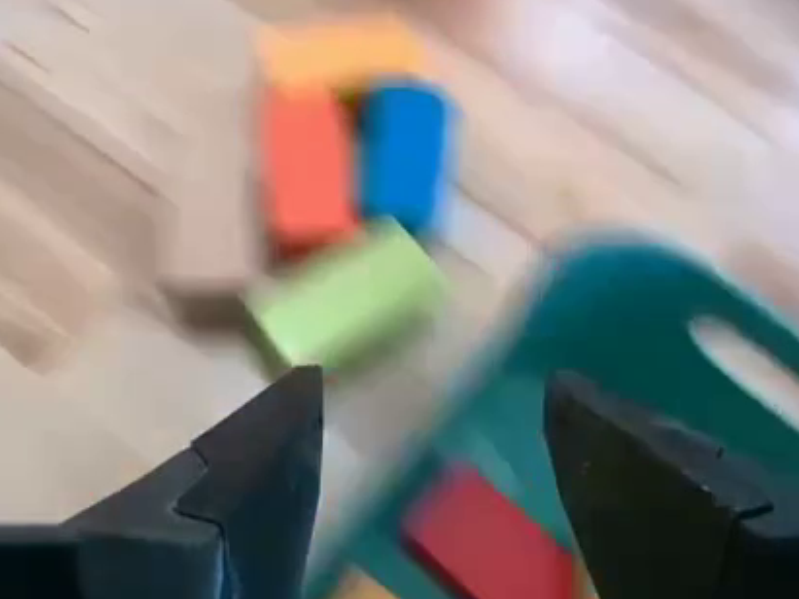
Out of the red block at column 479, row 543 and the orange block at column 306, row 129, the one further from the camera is the orange block.
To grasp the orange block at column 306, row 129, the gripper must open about 31 millimeters.
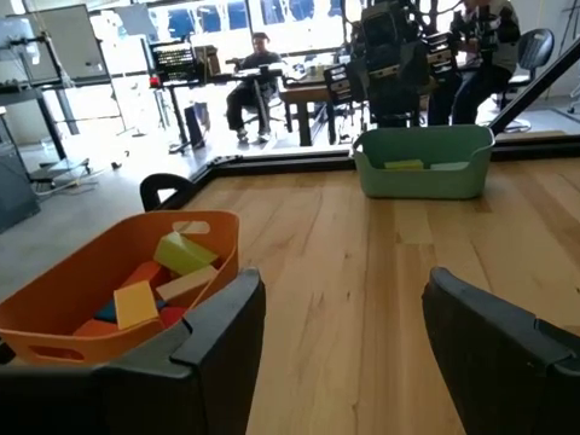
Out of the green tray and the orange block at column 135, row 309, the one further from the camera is the green tray.
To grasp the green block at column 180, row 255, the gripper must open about 34 millimeters.
